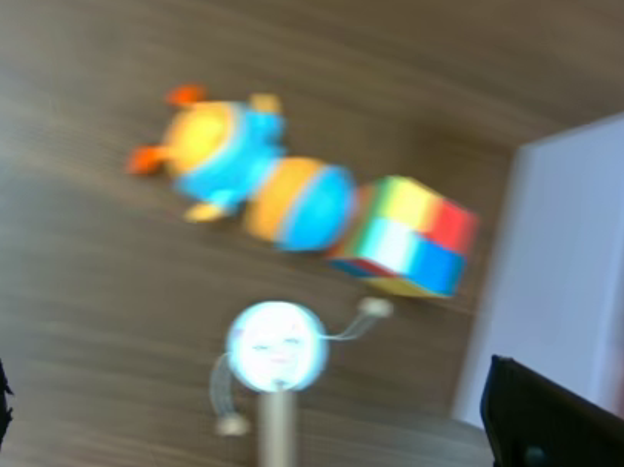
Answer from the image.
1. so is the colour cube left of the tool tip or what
No.
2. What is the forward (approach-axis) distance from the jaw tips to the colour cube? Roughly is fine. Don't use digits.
Fifteen centimetres.
